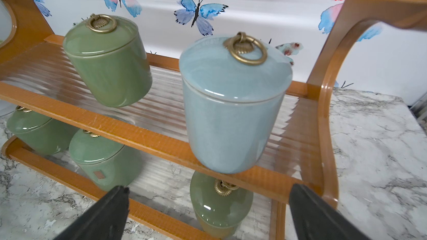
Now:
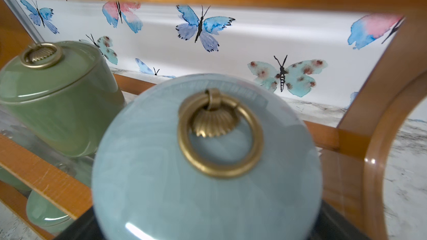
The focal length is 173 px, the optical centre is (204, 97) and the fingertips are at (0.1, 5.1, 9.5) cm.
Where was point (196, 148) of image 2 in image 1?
[238, 55]
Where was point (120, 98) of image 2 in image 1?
[147, 65]
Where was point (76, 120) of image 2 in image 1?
[121, 76]
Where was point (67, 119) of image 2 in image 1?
[115, 74]
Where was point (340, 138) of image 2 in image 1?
[308, 88]
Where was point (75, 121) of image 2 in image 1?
[120, 76]
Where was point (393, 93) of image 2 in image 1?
[335, 48]
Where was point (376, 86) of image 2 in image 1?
[327, 48]
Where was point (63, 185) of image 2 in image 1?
[112, 124]
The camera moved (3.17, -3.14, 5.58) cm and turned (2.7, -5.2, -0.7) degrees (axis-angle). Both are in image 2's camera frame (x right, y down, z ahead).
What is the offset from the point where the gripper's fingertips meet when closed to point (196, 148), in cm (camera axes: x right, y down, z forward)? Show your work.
Match in image 1: (238, 55)
Lens distortion: small, but non-square pixels can throw off triangulation
Depth ≈ 5.3 cm
Right of the camera ≈ -0.3 cm
Down from the camera ≈ 1.4 cm
From the fingertips = (right, down, depth) - fingertips = (-0.3, 1.4, 5.3) - (0.1, 5.1, 9.5) = (-0.4, -3.7, -4.2) cm
Between the fingers? no
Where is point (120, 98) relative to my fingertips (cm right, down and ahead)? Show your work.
Match in image 1: (147, 65)
Lens distortion: small
Corrected for the turn = (147, 65) rotated by (-2.7, 5.2, 0.7) degrees = (165, 73)
Disparity in x = 165 - 120 = 45 px
Pixels from centre = 165 - 204 = -39 px
Depth = (focal length × move right - pixels from centre × move ahead) / disparity = (173 × 3.17 - (-39) × 5.58) / 45 = (548.41 - (-217.62)) / 45 = 766.03 / 45 = 17.0 cm
Right of the camera = (x - centre x) × depth / focal length = (120 - 204) × 17.0 / 173 = -8.3 cm
Down from the camera = (y - centre y) × depth / focal length = (98 - 97) × 17.0 / 173 = 0.1 cm
From the fingertips = (right, down, depth) - fingertips = (-8.3, 0.1, 17.0) - (0.1, 5.1, 9.5) = (-8.4, -5.0, 7.5) cm
Between the fingers? no
